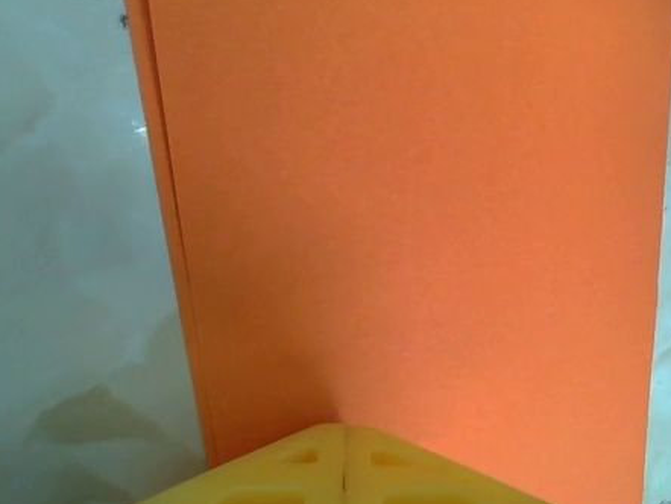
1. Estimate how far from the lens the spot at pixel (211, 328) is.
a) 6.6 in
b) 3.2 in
b
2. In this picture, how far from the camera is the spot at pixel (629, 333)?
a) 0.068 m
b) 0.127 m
b
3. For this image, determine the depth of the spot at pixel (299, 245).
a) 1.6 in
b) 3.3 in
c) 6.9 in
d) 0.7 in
b
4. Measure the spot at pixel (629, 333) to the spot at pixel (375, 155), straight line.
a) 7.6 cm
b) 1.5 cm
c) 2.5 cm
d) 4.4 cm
a
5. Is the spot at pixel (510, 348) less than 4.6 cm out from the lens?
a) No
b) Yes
a
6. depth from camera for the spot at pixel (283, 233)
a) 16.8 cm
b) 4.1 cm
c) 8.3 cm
c
